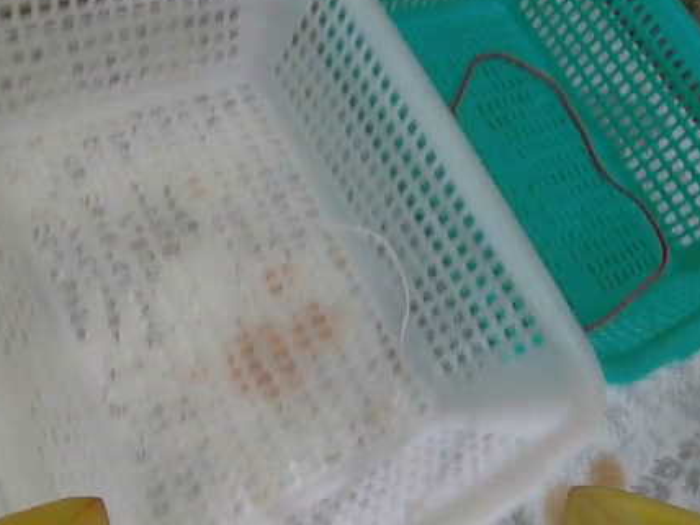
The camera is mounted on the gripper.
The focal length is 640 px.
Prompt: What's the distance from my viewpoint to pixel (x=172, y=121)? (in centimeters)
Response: 41.9 cm

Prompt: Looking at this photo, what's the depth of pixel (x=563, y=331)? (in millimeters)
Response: 323 mm

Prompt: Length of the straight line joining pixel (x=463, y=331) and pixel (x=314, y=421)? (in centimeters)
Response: 10.1 cm

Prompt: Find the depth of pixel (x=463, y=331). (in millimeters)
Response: 373 mm

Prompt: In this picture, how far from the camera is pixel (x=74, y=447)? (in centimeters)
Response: 30.4 cm

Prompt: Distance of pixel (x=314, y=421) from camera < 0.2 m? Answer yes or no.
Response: no

